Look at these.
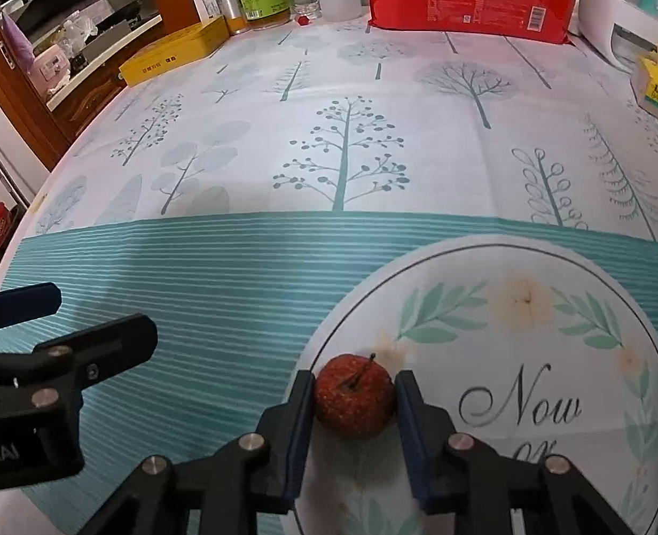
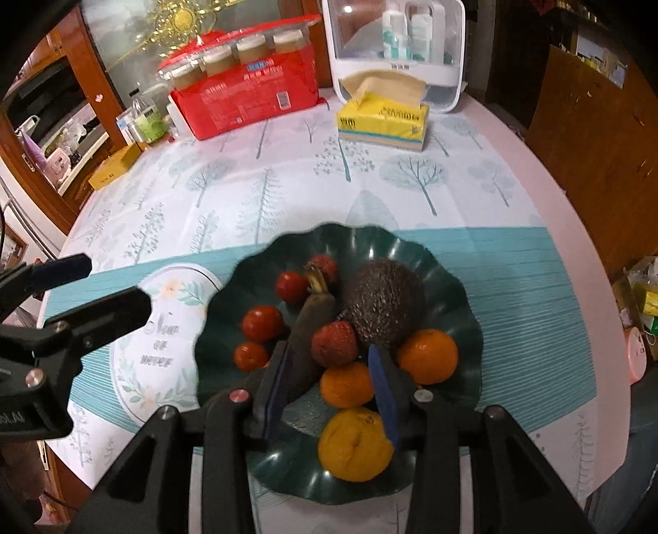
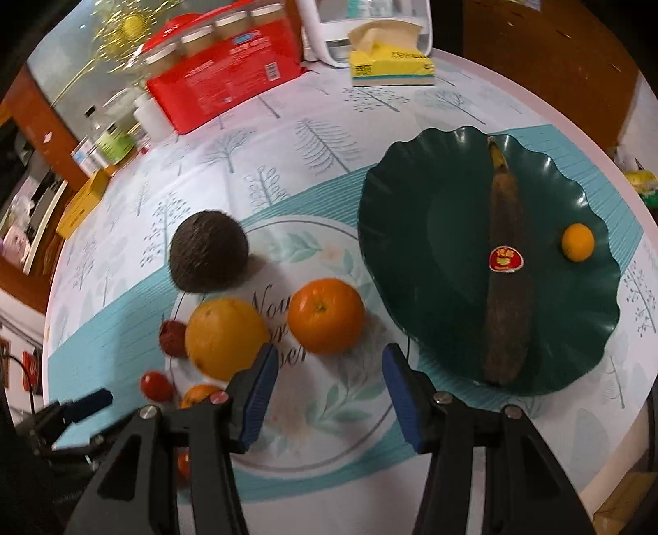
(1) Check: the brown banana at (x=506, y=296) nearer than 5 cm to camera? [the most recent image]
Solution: No
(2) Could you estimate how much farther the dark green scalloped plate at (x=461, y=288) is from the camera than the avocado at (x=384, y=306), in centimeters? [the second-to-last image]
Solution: 2.5
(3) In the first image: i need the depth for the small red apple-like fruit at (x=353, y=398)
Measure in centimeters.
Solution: 10.2
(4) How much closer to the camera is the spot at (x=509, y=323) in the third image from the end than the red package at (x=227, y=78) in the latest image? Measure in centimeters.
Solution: 18.1
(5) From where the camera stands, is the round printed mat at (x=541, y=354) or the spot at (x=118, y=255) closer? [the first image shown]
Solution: round printed mat at (x=541, y=354)
